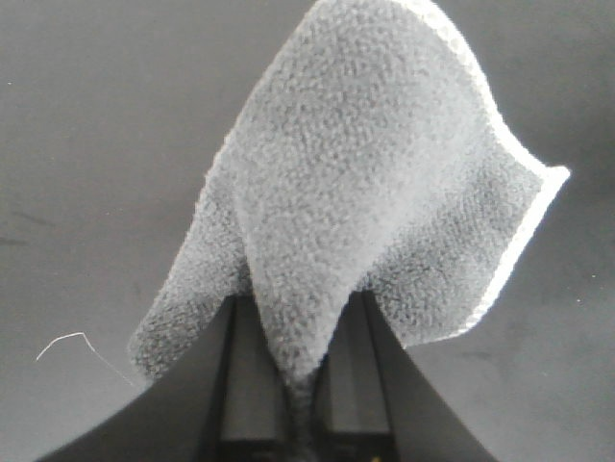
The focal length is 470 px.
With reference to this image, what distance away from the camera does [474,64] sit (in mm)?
117

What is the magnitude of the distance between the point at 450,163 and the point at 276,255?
0.190ft

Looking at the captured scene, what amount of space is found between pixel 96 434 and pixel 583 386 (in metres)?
0.378

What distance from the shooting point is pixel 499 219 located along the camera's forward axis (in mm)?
142

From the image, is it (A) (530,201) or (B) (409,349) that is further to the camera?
(B) (409,349)

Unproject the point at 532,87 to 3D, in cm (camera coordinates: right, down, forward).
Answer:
(20.1, -10.4, 40.7)

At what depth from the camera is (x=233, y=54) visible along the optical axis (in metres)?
0.414

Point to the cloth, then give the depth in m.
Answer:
(385, 192), 0.106 m

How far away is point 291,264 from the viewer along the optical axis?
9.9cm

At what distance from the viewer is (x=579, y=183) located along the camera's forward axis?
0.384m

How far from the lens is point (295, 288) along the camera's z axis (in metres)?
0.096

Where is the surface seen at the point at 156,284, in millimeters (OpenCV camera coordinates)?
(-106, 57, 360)

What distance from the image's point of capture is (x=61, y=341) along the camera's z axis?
34.7cm

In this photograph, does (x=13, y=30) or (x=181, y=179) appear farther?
(x=13, y=30)

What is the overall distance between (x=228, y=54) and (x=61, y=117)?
0.487ft

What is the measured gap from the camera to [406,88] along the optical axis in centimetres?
10.3

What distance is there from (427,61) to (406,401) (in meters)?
0.069

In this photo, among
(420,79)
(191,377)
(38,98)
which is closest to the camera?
(191,377)
